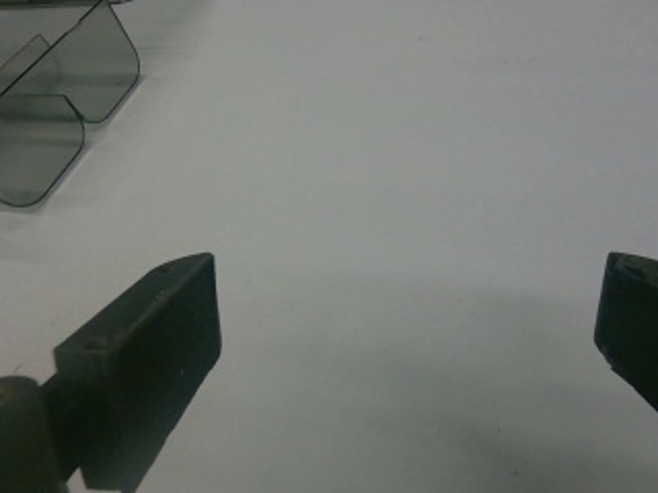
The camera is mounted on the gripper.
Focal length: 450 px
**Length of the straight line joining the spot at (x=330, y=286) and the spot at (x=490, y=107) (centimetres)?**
Approximately 11.7 cm.

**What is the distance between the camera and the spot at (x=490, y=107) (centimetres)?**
I'd estimate 20.4 cm.

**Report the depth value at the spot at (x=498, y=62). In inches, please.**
The camera is 8.8 in from the spot at (x=498, y=62).

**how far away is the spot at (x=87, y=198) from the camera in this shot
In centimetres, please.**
Estimated at 22.3 cm.

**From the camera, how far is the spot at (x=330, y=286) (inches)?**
Roughly 6.5 in from the viewpoint.

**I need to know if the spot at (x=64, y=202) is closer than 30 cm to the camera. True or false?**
True

